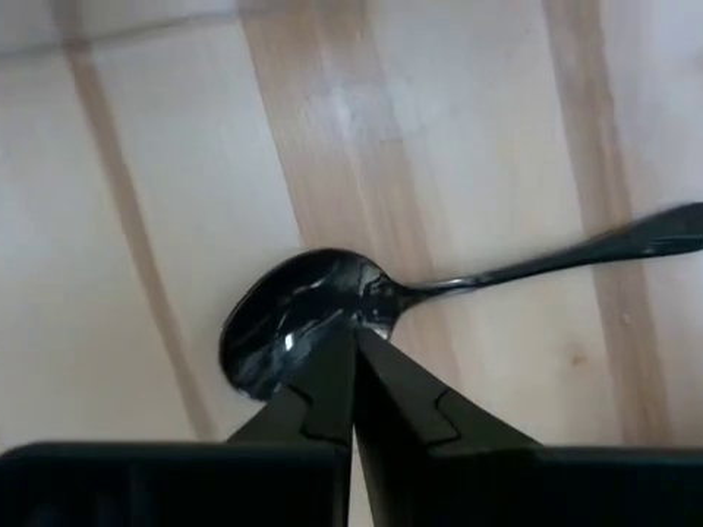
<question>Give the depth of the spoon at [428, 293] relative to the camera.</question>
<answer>I'd estimate 14.3 cm.</answer>
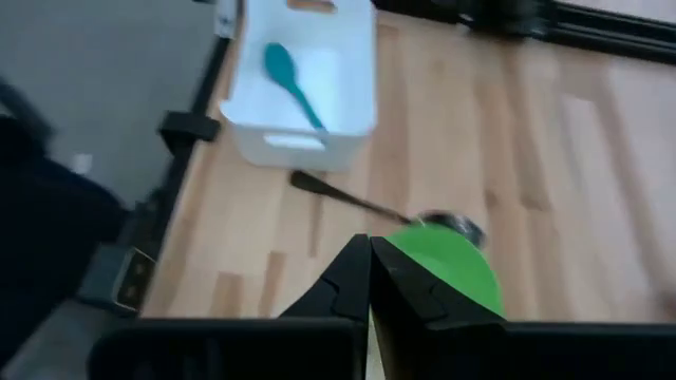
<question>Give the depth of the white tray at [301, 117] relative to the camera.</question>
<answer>I'd estimate 39.5 cm.</answer>
